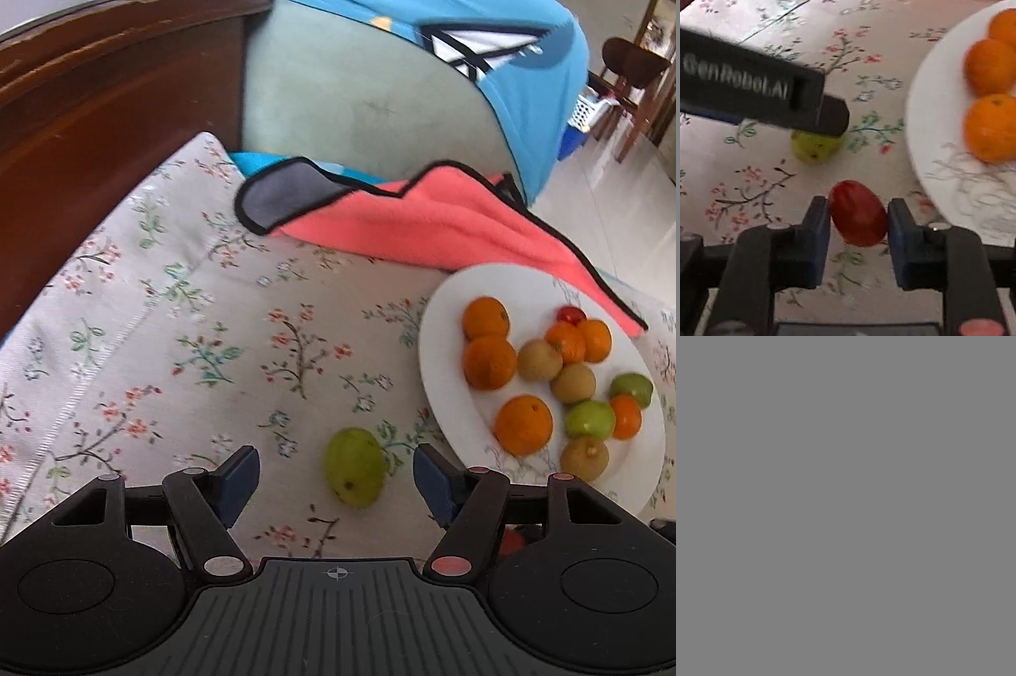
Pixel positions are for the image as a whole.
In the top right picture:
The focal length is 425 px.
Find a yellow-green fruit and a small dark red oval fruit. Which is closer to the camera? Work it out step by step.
Yellow-green fruit: pixel (814, 148), depth ≈ 22.1 cm
Small dark red oval fruit: pixel (857, 215), depth ≈ 12.6 cm
Depths: 12.6 < 22.1
Closer: small dark red oval fruit
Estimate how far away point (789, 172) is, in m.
0.234
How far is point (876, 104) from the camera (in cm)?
25.2
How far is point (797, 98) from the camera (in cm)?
13.0
